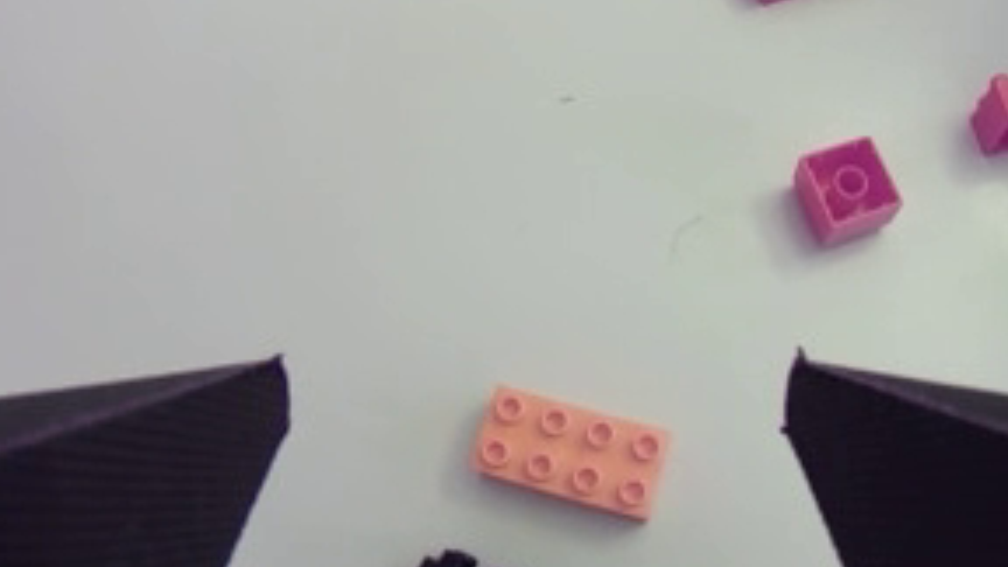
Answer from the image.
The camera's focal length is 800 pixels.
**Question:** What's the camera's distance to the orange brick?
A) 252 mm
B) 145 mm
C) 83 mm
D) 440 mm
**Answer:** A

**Question:** The orange brick — real length?
A) 61 mm
B) 128 mm
**Answer:** A

